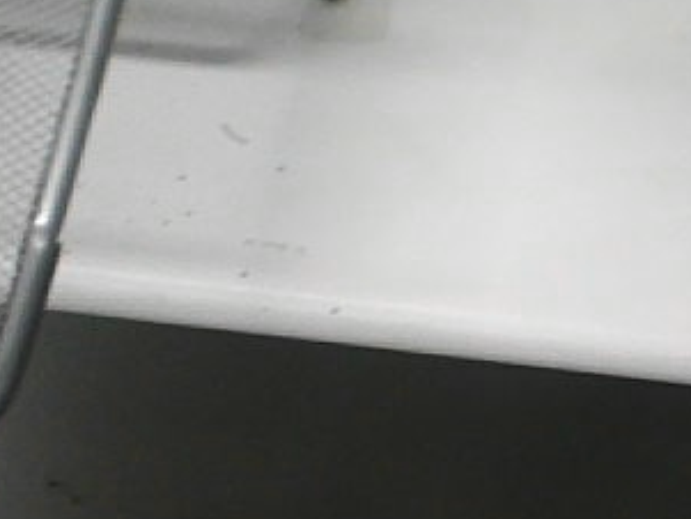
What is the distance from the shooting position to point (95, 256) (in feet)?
1.234

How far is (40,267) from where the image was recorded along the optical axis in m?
0.248

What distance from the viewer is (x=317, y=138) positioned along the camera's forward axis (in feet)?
1.240

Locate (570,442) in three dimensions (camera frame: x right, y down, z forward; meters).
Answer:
(0.212, 0.173, 1.050)

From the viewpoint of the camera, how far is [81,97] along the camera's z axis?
0.830ft

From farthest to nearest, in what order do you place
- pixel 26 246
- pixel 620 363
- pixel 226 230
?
pixel 226 230 > pixel 620 363 > pixel 26 246

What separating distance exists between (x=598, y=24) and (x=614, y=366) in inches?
4.65

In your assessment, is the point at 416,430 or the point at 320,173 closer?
the point at 320,173

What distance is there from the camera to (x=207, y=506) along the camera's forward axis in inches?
43.29

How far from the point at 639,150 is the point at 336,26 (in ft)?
0.368

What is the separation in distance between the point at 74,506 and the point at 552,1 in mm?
877

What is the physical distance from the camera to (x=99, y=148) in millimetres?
389

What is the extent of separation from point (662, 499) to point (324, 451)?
1.058 feet

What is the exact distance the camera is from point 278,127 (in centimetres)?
38.2

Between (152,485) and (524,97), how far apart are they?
829 millimetres

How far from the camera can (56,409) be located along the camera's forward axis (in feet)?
3.806

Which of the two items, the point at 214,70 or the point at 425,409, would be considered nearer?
the point at 214,70

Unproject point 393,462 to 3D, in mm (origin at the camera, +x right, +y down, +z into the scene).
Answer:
(46, 194, 1075)

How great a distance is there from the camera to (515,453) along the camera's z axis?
41.56 inches

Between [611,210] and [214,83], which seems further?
[214,83]

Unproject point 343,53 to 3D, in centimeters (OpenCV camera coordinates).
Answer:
(0.0, -7.0, 38.8)

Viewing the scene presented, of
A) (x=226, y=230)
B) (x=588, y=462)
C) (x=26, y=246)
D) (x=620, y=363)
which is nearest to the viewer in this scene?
(x=26, y=246)

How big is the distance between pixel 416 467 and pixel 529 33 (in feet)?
2.433
